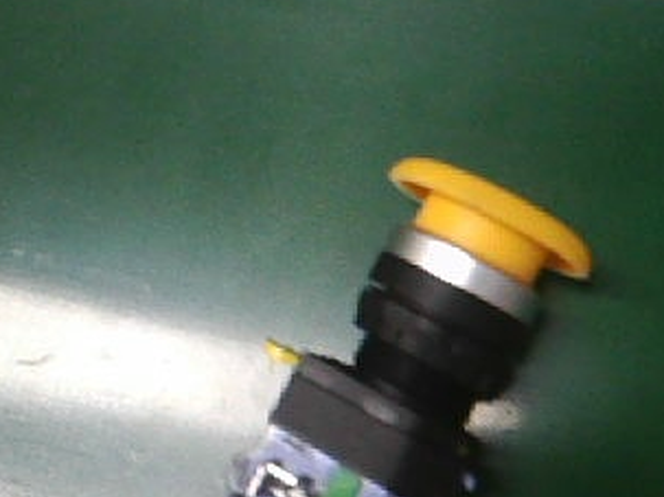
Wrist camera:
distance camera the point at (128, 233)
(1) 11.7 cm (2) 22.5 cm (3) 6.1 cm (4) 3.2 cm
Answer: 2
Report the depth value at the point at (277, 93).
(1) 15.7 cm (2) 22.5 cm
Answer: 2
Does the point at (301, 283) fall at a range of less than 30 cm from the camera?
(1) Yes (2) No
Answer: 1
Estimate depth: the point at (161, 287).
(1) 43.7 cm (2) 22.1 cm
Answer: 2
